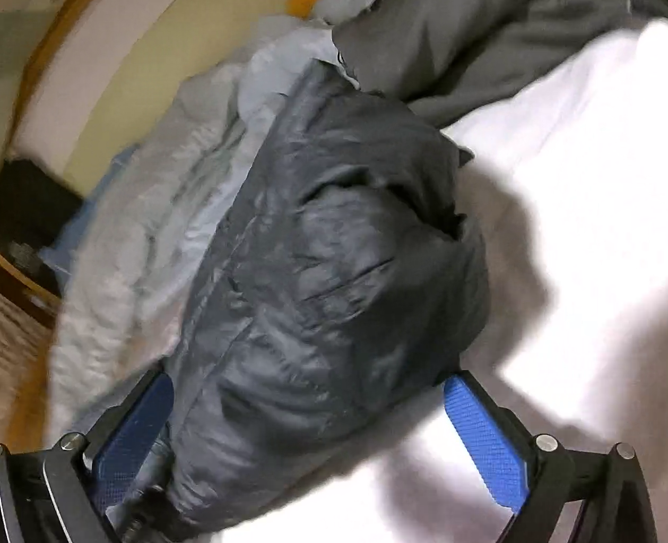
### Give the depth of the point at <152, 94> relative to the camera. Measure in centimetres. A rough figure will do. Just the number.
82

### At what distance from the camera does the point at <488, 117> appear in centimetres? A rough figure will do. Just the number.
19

### distance from camera to the point at <537, 154> in centimetres? A rough figure will do. Just the number.
15

### Farther one, the point at <279, 534> or the point at <532, 98>?
point at <532, 98>

### How far off is the point at <54, 110> from whoever took this picture in centimetres? A rough figure will do. Just the number.
73

### Let me know whether the point at <137, 140> is farther from the camera than 210 cm.
no

